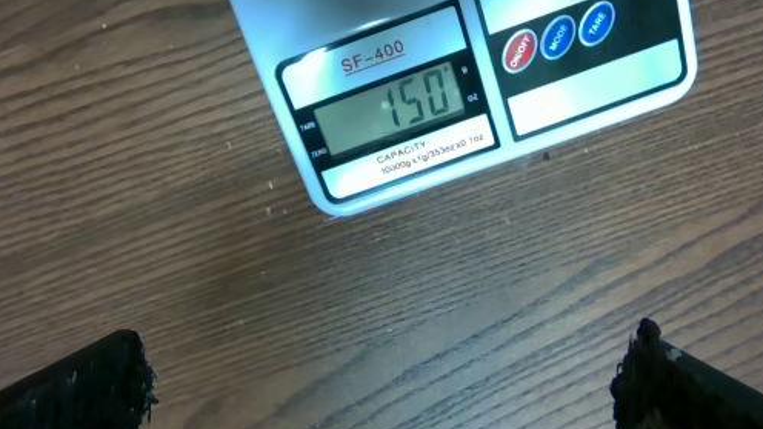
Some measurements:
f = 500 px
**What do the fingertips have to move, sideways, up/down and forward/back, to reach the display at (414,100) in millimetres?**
I'd say 8 mm right, 20 mm up and 105 mm forward.

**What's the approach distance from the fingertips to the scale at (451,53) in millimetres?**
109 mm in the pointing direction.

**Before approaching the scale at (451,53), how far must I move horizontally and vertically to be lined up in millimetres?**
About 21 mm right and 36 mm up.

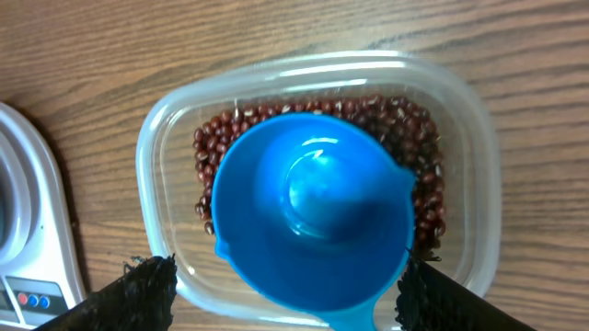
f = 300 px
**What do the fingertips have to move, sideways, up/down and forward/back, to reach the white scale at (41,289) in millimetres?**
I'd say 225 mm left, 141 mm down and 121 mm forward.

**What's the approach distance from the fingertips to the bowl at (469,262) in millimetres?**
19 mm in the pointing direction.

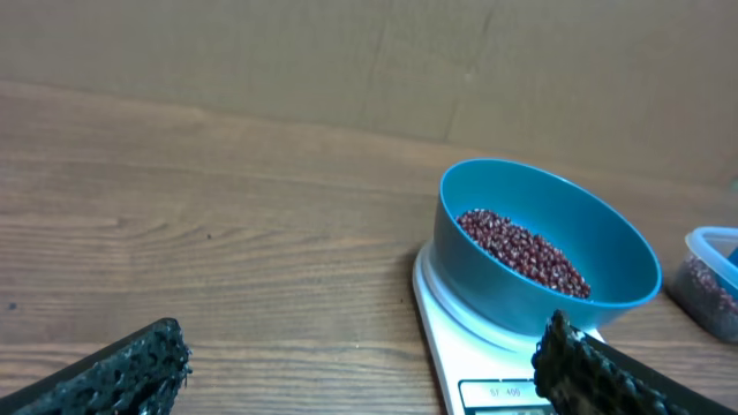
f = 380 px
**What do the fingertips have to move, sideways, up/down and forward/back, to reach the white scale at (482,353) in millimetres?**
I'd say 81 mm right, 140 mm down and 125 mm forward.

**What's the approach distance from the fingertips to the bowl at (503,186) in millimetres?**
260 mm in the pointing direction.

